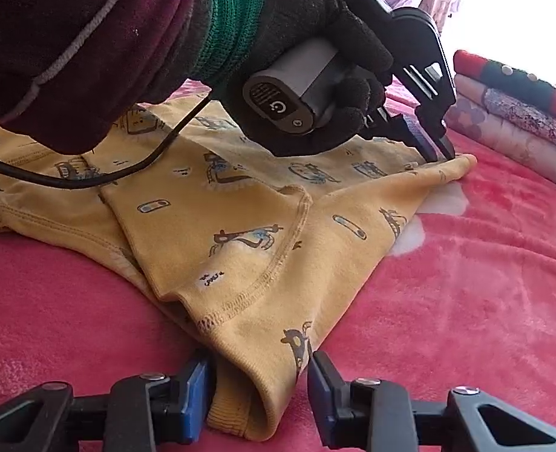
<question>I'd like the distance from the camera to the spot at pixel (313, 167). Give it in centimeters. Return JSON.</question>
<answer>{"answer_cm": 31.7}</answer>
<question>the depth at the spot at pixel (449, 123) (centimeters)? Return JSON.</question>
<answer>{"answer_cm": 55.6}</answer>
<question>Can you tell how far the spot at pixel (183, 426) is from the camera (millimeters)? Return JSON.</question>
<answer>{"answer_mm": 90}</answer>
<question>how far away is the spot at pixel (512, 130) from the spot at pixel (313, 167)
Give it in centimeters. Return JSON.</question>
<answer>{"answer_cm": 34.8}</answer>
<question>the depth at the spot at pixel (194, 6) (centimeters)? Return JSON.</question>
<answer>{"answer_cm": 19.1}</answer>
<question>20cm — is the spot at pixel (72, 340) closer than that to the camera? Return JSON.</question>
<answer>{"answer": true}</answer>
